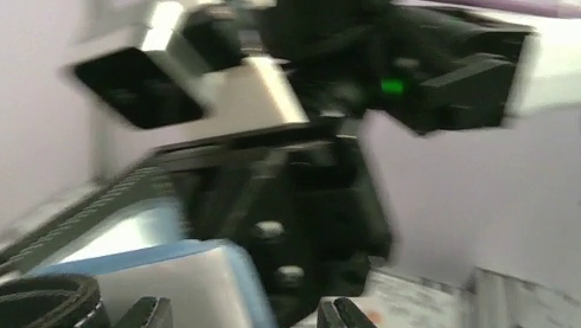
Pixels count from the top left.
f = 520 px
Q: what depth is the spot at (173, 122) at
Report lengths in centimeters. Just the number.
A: 19.3
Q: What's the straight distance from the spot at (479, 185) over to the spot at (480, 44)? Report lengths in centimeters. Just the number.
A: 59.8
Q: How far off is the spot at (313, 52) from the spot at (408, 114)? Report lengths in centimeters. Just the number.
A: 6.7
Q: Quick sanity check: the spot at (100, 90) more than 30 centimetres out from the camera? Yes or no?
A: No
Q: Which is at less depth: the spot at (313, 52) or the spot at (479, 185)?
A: spot at (313, 52)
